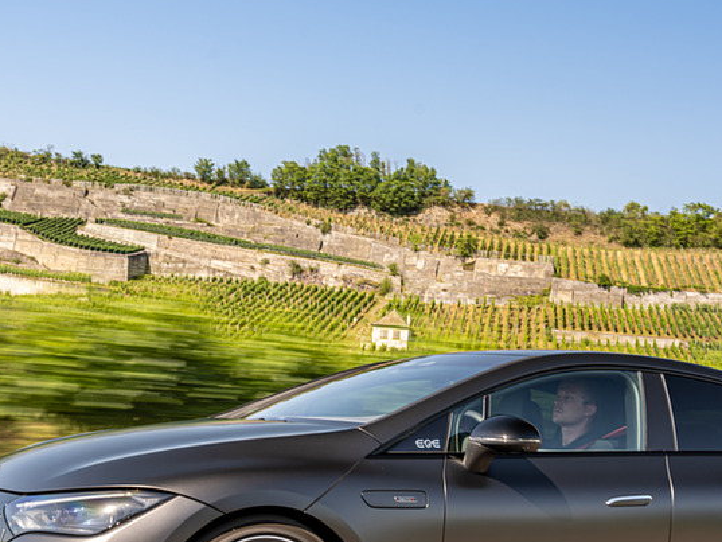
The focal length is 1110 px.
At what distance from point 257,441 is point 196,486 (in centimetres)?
34

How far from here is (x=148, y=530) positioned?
385 cm

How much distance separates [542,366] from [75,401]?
5.36 m

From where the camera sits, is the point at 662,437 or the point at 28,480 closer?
the point at 28,480

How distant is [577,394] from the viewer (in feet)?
15.9

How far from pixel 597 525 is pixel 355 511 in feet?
3.55

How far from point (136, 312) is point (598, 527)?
6.37m

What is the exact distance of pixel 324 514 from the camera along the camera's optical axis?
160 inches

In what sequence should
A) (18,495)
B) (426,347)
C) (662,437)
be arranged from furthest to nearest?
(426,347) → (662,437) → (18,495)

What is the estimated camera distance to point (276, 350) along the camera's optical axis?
10.2 m

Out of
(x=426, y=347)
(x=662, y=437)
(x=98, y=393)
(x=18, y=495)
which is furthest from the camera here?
(x=426, y=347)

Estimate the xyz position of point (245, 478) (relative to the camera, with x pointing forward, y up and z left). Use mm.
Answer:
(4014, -752, 417)

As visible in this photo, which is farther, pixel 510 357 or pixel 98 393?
pixel 98 393

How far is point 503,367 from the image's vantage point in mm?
4792

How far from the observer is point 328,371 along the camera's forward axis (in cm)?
1050

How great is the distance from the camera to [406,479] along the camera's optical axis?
167 inches

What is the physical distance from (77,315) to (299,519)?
6158 millimetres

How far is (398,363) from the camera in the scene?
5.58 metres

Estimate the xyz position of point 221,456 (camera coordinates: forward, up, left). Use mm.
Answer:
(4083, -684, 512)

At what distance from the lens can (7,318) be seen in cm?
937

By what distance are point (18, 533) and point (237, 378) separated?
586 cm

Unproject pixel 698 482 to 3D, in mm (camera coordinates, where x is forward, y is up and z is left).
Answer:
(4810, -936, -1494)

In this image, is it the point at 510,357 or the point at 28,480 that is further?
the point at 510,357
